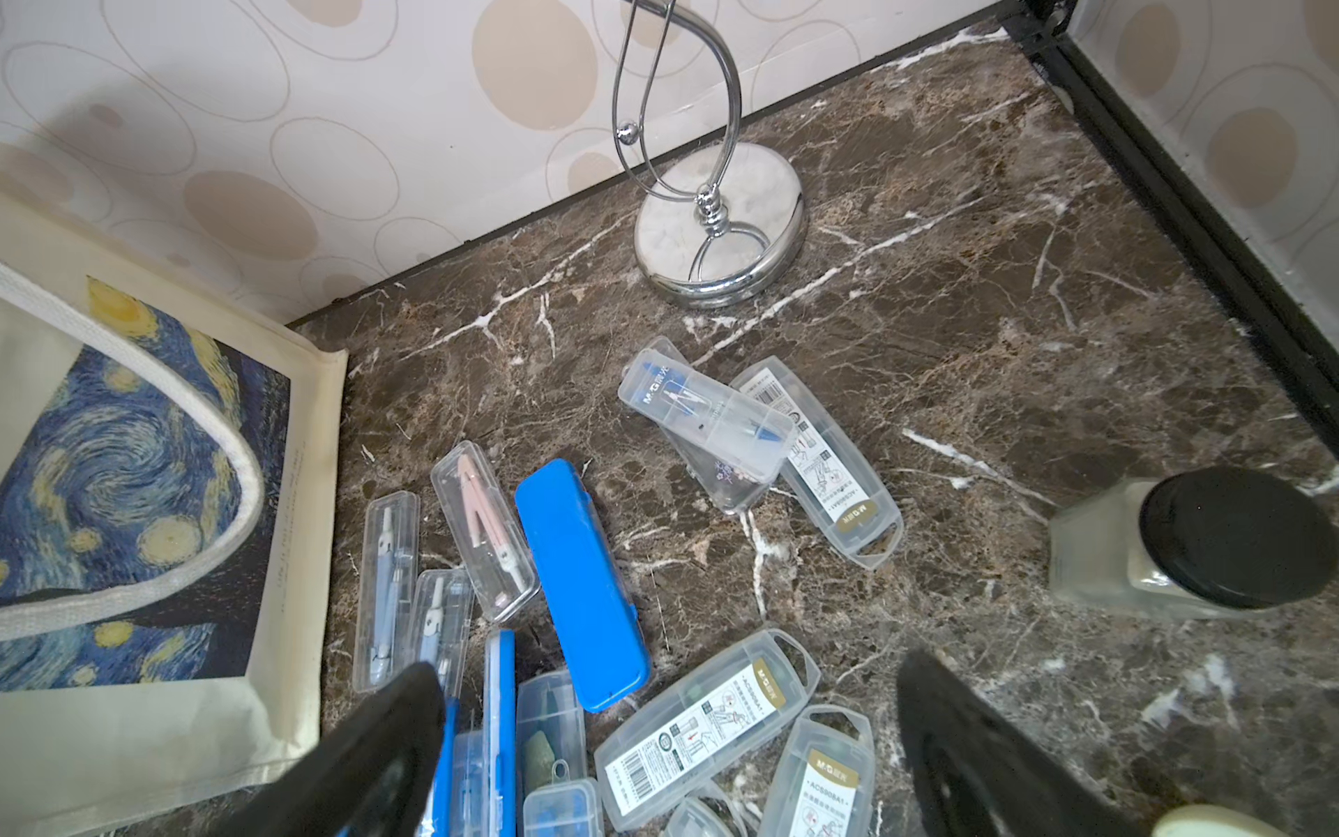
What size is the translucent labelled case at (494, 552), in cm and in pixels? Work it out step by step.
Physical size: about 14.3 cm
Endpoints: (452, 448), (518, 610)
Apparent size = sqrt((518 - 452)^2 + (610 - 448)^2) = 175 px
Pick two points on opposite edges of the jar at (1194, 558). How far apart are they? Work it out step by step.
Physical size: about 5.0 cm
Endpoints: (1191, 471), (1196, 617)
Apparent size = sqrt((1196 - 1191)^2 + (617 - 471)^2) = 146 px
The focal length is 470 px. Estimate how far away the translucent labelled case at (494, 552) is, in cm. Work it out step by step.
Distance = focal length * physical size / apparent size = 470 * 14.3 / 175 = 38.4 cm
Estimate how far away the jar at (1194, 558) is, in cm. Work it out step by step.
Distance = focal length * physical size / apparent size = 470 * 5.0 / 146 = 16.1 cm
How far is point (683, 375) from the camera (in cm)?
32.0
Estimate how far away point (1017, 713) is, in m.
0.23
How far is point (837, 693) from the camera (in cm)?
26.3
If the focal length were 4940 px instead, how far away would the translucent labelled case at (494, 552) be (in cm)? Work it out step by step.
Distance = focal length * physical size / apparent size = 4940 * 14.3 / 175 = 403.7 cm
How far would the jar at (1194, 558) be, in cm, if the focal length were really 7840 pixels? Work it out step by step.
Distance = focal length * physical size / apparent size = 7840 * 5.0 / 146 = 268.5 cm
